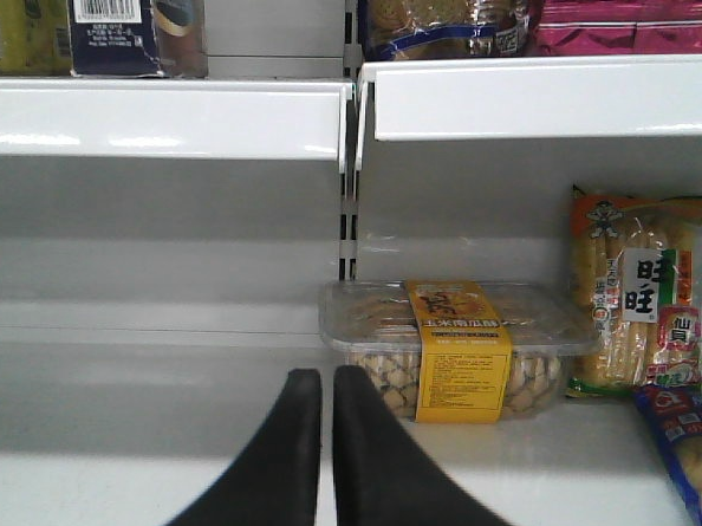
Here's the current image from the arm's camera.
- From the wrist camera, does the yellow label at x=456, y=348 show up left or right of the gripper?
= right
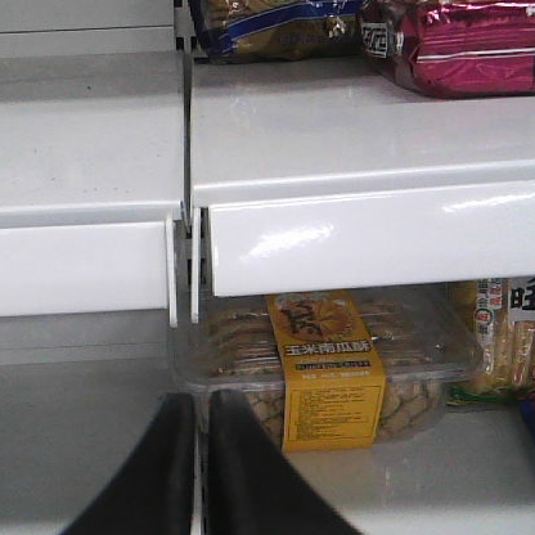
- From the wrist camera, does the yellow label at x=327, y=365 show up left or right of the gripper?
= right
